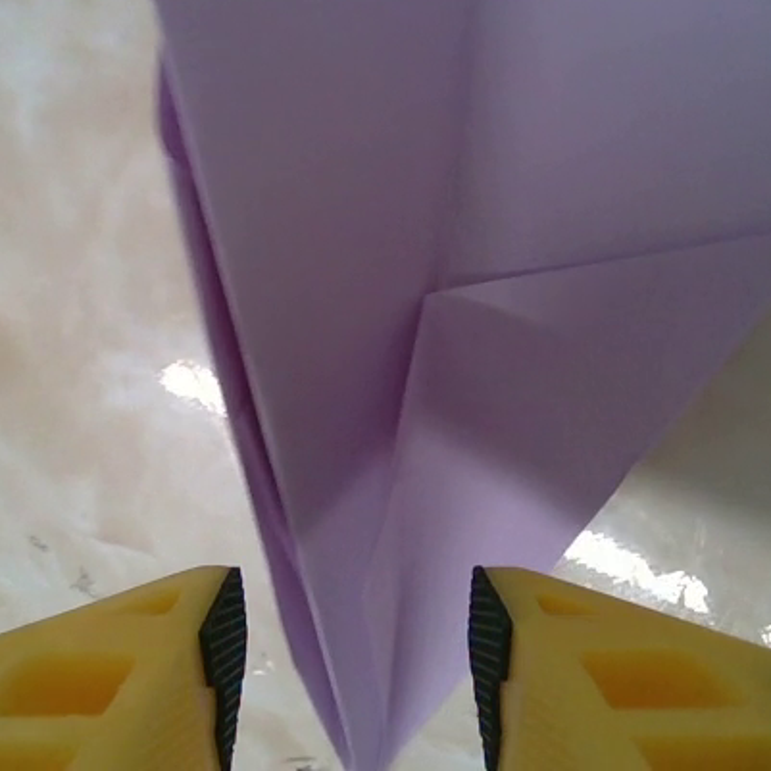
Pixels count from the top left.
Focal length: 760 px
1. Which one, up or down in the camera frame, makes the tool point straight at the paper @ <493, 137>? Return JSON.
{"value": "up"}
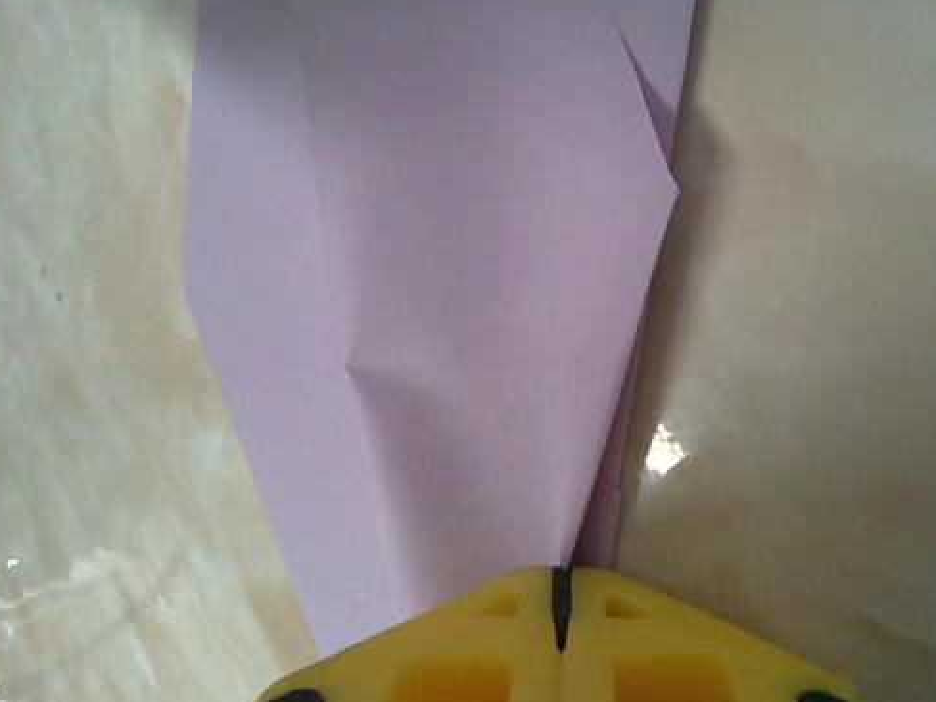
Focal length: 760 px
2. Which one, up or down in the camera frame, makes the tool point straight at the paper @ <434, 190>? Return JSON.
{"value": "up"}
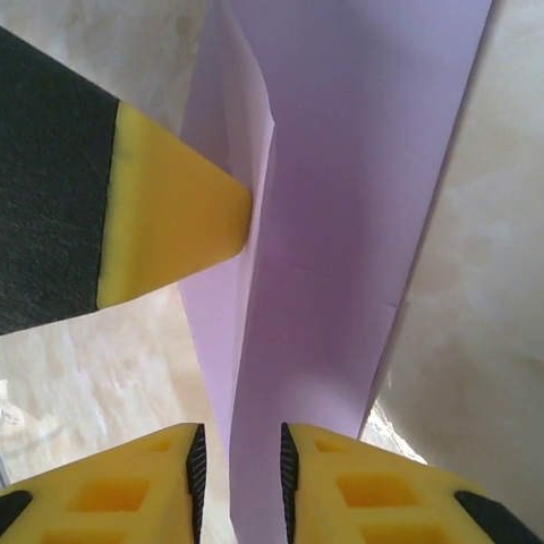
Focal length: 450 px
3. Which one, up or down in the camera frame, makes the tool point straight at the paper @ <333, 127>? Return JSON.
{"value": "up"}
